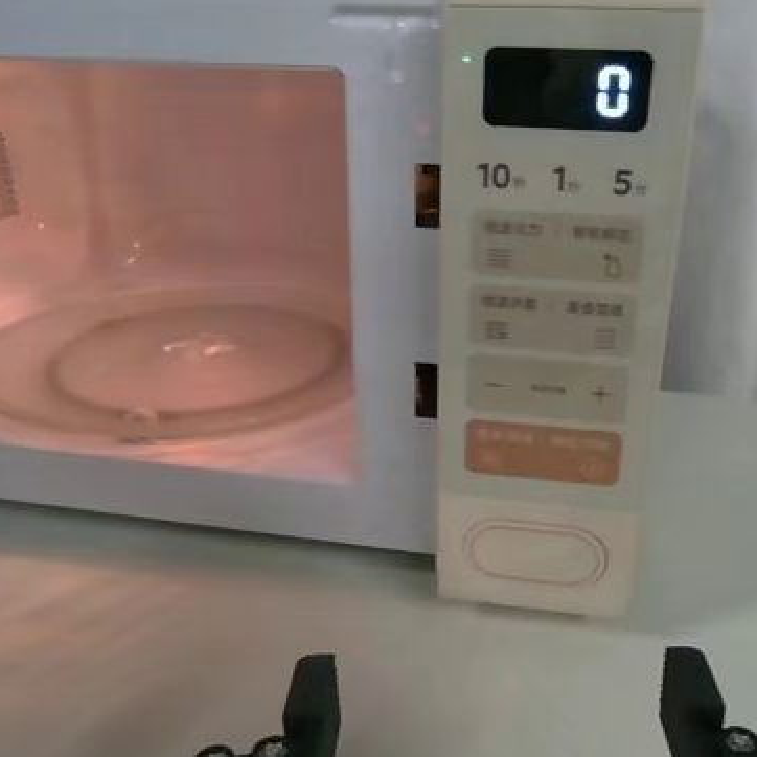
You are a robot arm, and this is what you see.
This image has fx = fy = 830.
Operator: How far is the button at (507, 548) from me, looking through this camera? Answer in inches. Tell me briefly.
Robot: From the lens, the button at (507, 548) is about 13.1 inches away.
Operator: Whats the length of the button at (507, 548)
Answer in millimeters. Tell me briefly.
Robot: A ruler laid along the button at (507, 548) would read about 58 millimeters.
